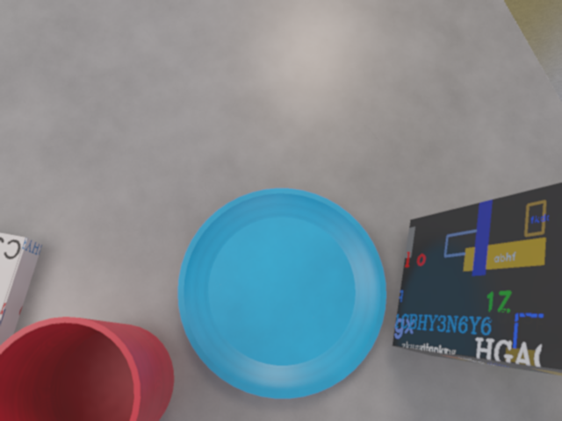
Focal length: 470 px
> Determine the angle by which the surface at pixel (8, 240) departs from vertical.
roughly 90°
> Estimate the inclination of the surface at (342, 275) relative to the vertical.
roughly 90°
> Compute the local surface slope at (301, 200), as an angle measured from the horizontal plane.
roughly 29°
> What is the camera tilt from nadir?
roughly 16°
